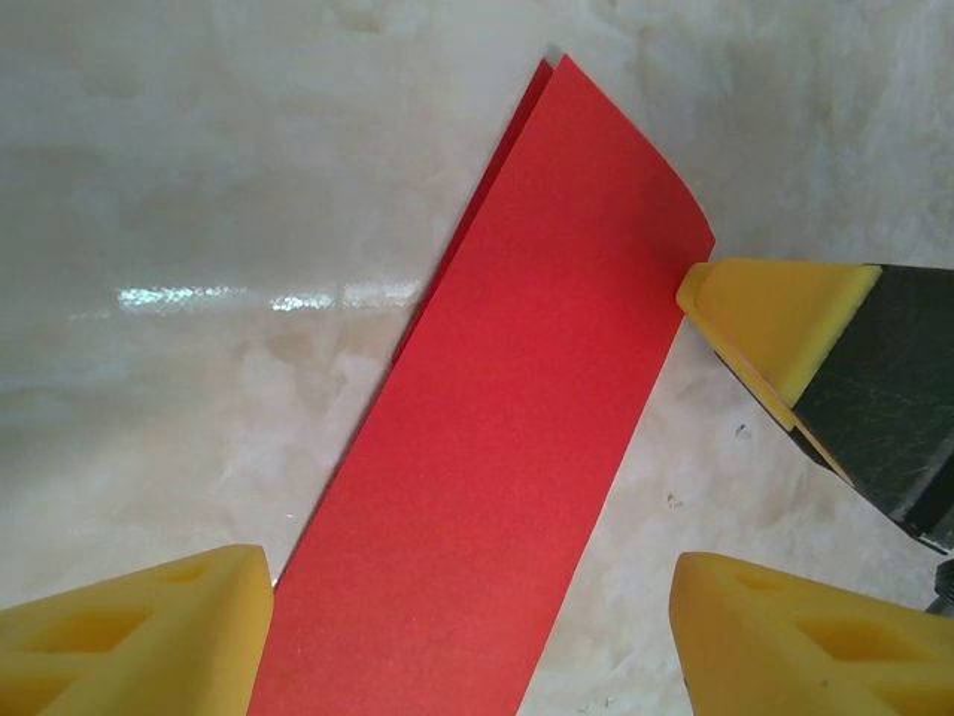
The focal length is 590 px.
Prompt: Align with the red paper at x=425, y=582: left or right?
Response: Left.

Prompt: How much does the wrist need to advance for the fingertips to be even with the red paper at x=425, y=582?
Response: 0.054 m.

